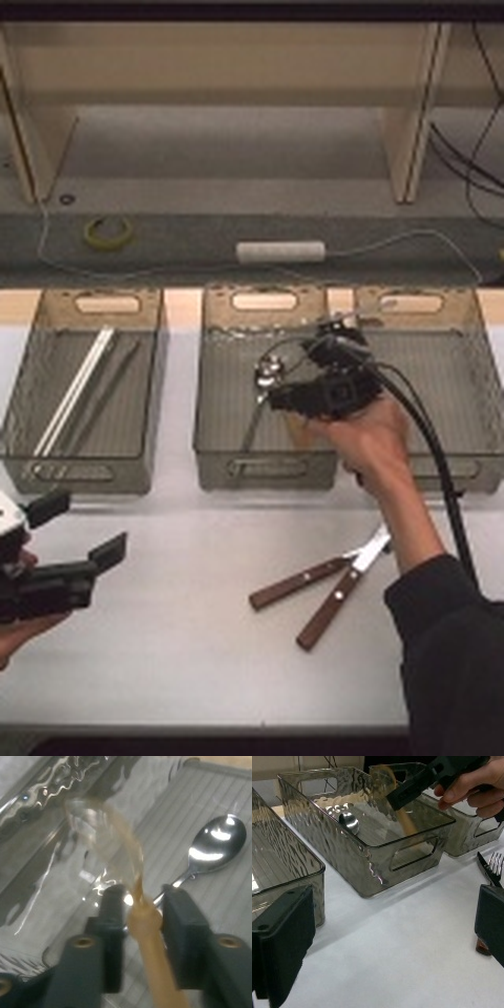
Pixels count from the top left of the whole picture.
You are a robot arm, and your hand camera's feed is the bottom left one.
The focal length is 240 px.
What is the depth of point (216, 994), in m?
0.061
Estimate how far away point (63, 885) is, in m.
0.187
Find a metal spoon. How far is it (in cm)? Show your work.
Pixel: (210, 847)
Endpoints: (194, 839), (220, 866)
Span in pixels = √((220 - 194)² + (866 - 839)²) = 37 px
Real span ≈ 2.9 cm
Depth = focal length · real span / span in pixels = 240 · 2.9 / 37 = 18.8 cm
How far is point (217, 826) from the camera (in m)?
0.182
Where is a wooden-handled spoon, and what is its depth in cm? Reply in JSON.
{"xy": [148, 925], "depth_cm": 8.9}
